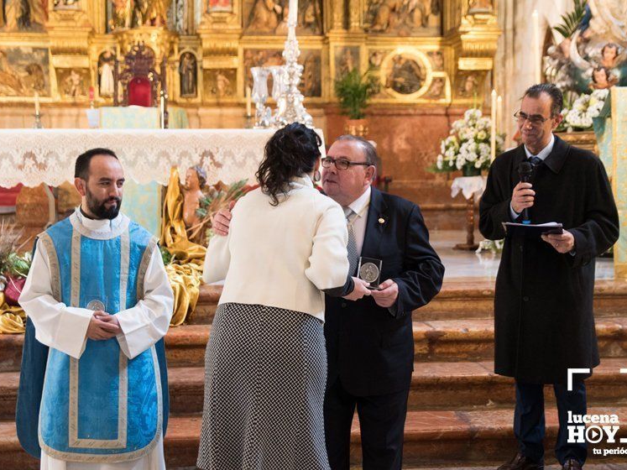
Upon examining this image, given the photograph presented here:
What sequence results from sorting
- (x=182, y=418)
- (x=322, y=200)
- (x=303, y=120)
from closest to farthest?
(x=322, y=200) < (x=182, y=418) < (x=303, y=120)

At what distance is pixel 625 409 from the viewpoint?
475 centimetres

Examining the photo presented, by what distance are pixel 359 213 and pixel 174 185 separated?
3348 millimetres

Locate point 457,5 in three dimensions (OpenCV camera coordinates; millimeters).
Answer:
(1851, -2944, 11107)

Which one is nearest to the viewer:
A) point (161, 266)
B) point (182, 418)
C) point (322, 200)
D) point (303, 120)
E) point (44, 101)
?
point (322, 200)

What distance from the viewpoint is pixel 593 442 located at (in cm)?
439

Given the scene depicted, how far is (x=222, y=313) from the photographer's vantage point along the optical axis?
9.47 feet

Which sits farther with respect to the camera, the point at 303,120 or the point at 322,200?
the point at 303,120

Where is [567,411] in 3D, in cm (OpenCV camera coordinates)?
(111, 77, 379)

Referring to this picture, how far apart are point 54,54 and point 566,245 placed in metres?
8.64

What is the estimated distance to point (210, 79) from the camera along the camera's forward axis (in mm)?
11025

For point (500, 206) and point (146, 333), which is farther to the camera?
point (500, 206)

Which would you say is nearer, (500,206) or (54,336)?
(54,336)

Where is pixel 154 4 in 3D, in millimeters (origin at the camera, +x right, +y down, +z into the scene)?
(-1937, -2798, 10479)

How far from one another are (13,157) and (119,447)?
9.89 feet

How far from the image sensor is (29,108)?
10766 mm

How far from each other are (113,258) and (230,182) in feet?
8.91

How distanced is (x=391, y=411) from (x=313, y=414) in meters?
0.51

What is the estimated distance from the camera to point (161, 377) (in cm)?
345

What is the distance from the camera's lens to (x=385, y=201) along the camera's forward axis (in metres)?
3.33

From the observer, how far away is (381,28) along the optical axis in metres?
11.4

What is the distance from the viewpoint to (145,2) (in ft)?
34.4

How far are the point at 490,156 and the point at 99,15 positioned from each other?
17.9 ft
